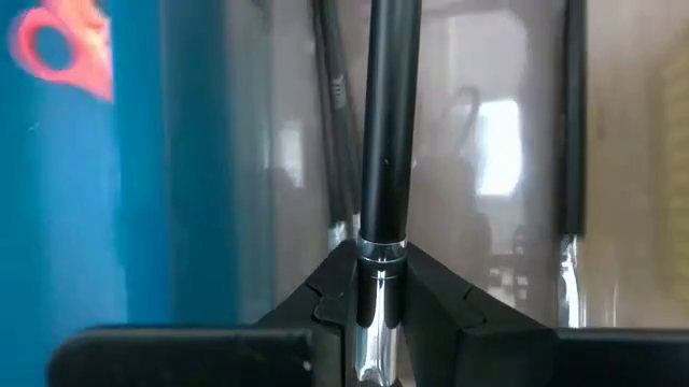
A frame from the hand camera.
Q1. how far past point (392, 45) is point (307, 127), depth-wise
A1. 67 mm

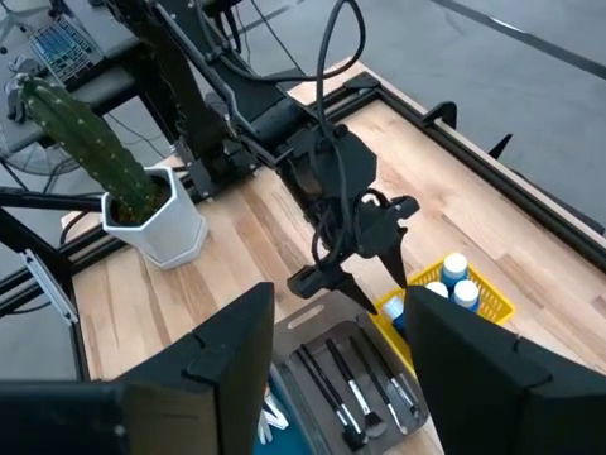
Q2. how far past point (58, 288) is point (522, 108), depth-wise
A2. 1237 mm

